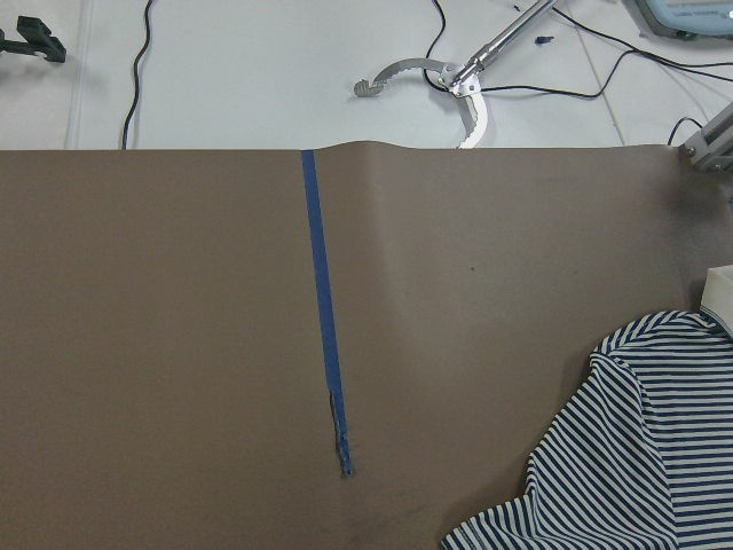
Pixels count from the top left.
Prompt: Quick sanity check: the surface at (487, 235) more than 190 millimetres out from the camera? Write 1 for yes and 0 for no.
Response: 1

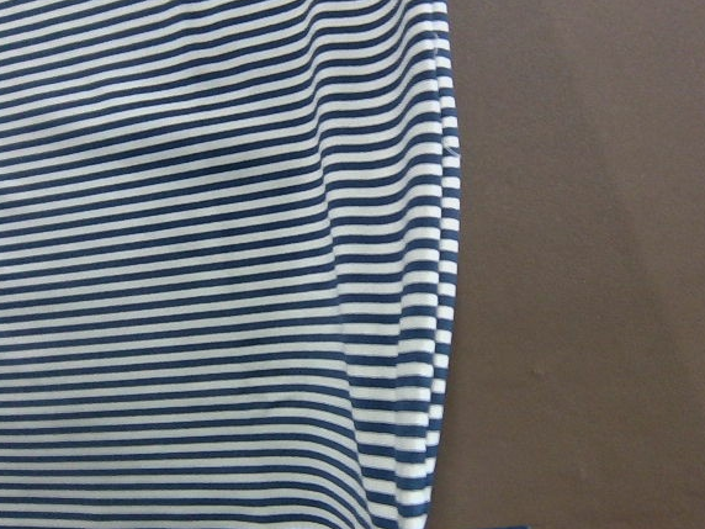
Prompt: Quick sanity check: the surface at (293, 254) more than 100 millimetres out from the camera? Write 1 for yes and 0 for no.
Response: 1

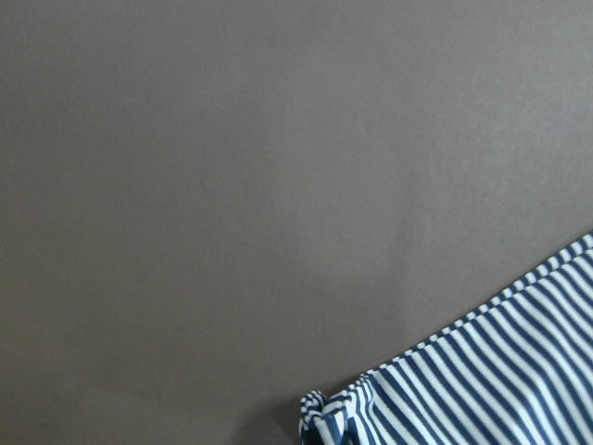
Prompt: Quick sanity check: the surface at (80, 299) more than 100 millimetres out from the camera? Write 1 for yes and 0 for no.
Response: 1

